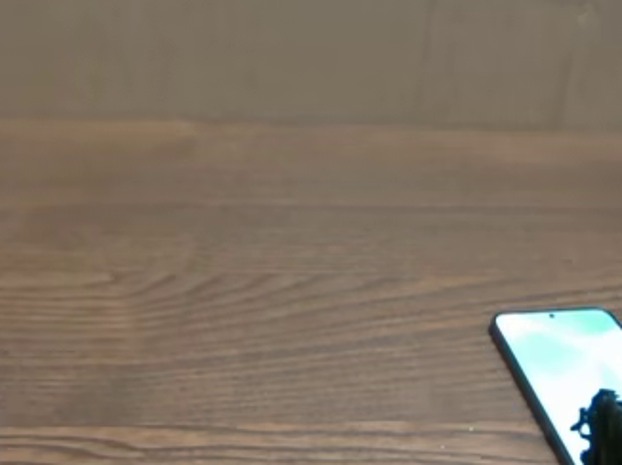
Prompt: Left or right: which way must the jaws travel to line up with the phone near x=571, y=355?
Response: Right

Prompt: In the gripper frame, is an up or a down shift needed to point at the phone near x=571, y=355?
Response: Down

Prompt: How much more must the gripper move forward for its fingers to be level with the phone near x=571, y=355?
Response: 197mm

